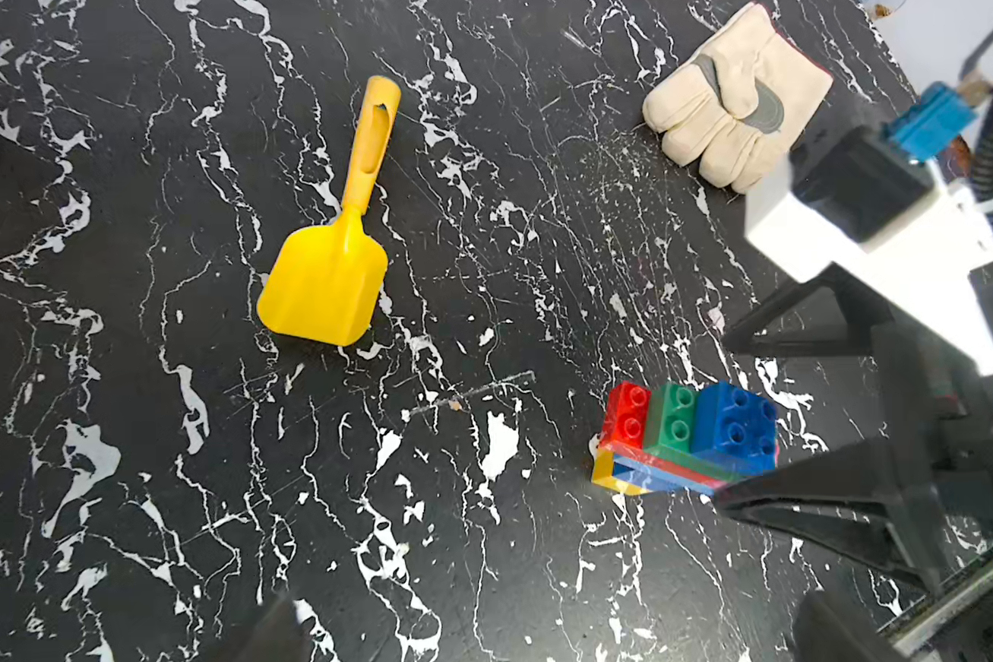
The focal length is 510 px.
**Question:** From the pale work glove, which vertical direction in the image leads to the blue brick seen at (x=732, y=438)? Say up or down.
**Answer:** down

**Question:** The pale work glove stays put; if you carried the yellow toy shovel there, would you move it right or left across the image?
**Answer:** right

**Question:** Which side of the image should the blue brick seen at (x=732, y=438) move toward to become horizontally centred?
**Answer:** left

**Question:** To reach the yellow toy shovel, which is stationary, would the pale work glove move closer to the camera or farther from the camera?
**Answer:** closer

